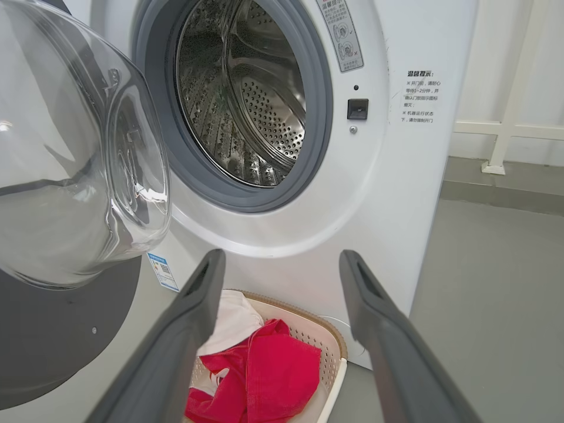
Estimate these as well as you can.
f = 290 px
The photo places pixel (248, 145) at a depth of 0.85 m.
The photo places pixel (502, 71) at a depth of 1.07 m.
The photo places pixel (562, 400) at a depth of 0.47 m.
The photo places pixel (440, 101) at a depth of 0.29 m.
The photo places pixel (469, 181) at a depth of 1.07 m.
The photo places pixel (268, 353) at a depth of 0.45 m.
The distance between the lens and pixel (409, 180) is 0.33 m.
